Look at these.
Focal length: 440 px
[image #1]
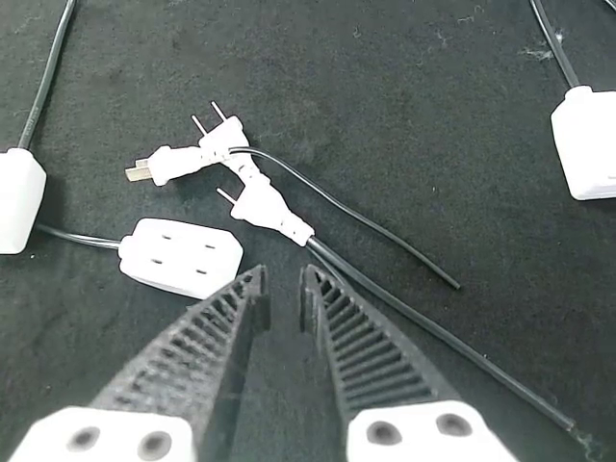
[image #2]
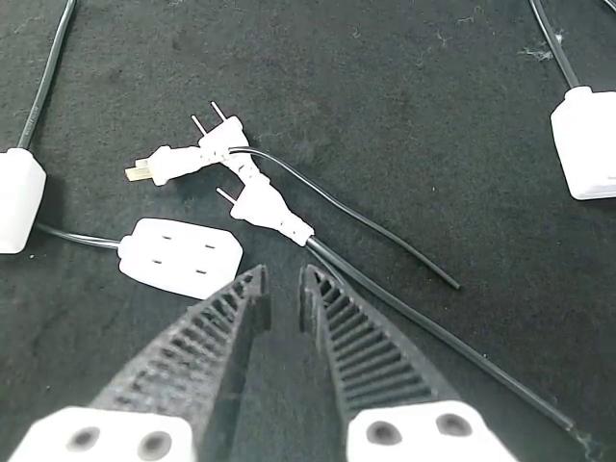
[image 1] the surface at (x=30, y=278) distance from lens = 21.8 cm
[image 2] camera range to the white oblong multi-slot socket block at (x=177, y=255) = 19.5 cm
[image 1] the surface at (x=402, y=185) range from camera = 22.2 cm
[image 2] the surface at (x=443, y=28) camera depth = 25.8 cm
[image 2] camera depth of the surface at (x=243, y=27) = 27.0 cm
